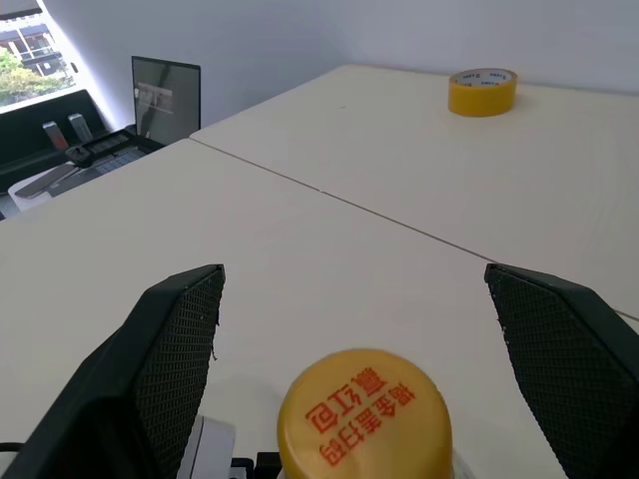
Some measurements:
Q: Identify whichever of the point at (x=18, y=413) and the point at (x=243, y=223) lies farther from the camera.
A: point at (x=243, y=223)
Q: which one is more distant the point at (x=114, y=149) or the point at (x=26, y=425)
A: point at (x=114, y=149)
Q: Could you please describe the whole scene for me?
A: A pale tabletop fills most of the view, with two dark, textured gripper fingers reaching in from the sides. Between them is a round yellow-orange top with red writing, and a roll of tape sits farther back. At the upper left there is a dark upright screen near a window.
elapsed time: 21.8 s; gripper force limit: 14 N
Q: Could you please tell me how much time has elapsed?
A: 21.8 s
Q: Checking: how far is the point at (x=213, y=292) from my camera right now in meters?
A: 0.096
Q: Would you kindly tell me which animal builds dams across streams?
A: The beaver.
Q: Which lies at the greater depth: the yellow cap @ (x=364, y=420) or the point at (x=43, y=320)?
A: point at (x=43, y=320)
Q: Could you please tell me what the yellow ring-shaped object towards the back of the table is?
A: It is a roll of yellow tape.
